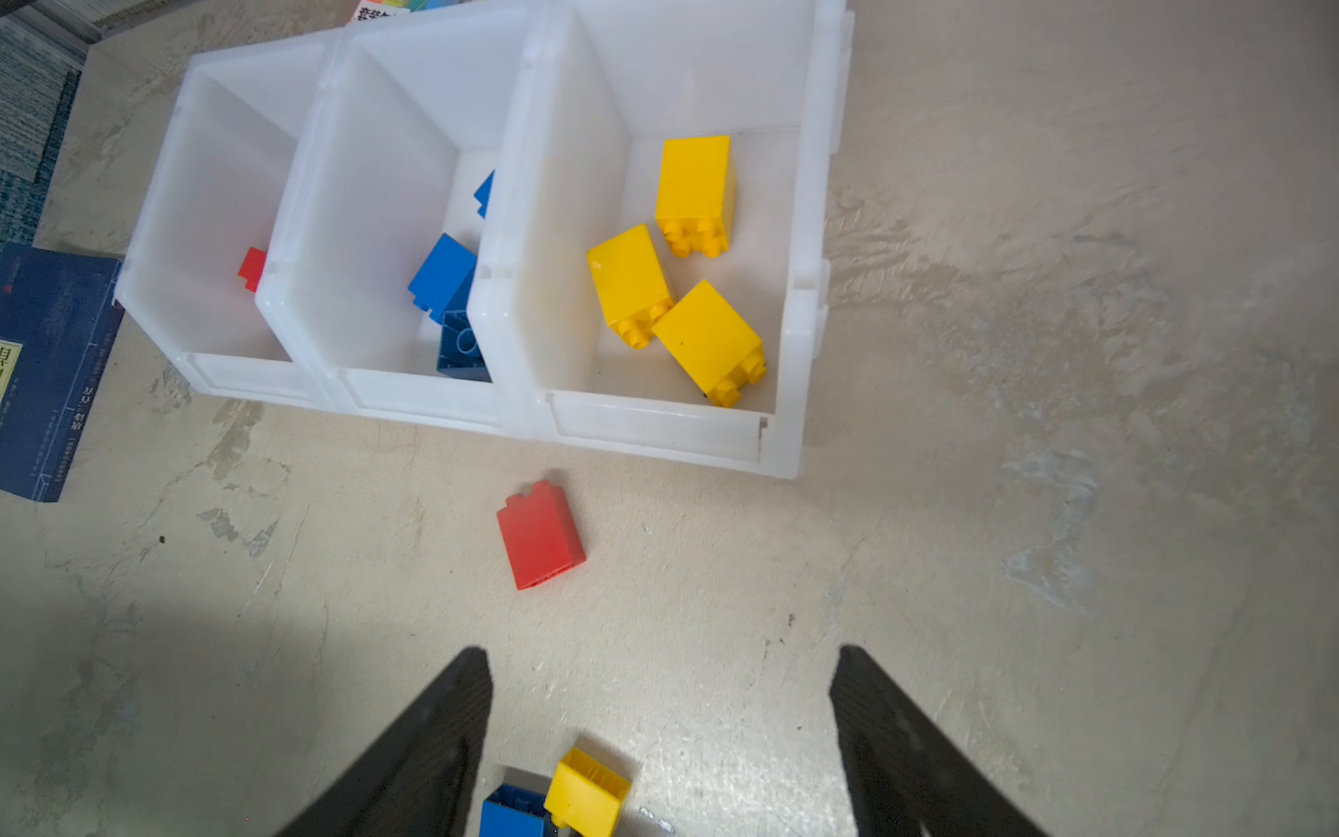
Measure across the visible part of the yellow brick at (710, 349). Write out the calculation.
Real size ≈ 3.1 cm
Edges: (687, 371), (742, 319)
Apparent size = sqrt((742 - 687)^2 + (371 - 319)^2) = 76 px
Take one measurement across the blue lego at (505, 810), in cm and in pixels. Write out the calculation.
Real size ≈ 2.8 cm
Edges: (482, 810), (545, 810)
Apparent size = 545 - 482 = 63 px
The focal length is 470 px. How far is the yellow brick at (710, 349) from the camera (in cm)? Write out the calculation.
Distance from the camera = focal length * real size / apparent size = 470 * 3.1 / 76 = 19.2 cm
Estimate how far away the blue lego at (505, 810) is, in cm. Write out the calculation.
Distance from the camera = focal length * real size / apparent size = 470 * 2.8 / 63 = 20.9 cm
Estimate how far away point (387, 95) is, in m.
0.253
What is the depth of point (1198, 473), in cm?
17.7
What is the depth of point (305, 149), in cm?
23.2
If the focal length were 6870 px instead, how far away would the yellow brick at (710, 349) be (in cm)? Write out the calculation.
Distance from the camera = focal length * real size / apparent size = 6870 * 3.1 / 76 = 280.2 cm
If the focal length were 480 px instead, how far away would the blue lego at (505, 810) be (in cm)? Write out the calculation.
Distance from the camera = focal length * real size / apparent size = 480 * 2.8 / 63 = 21.3 cm
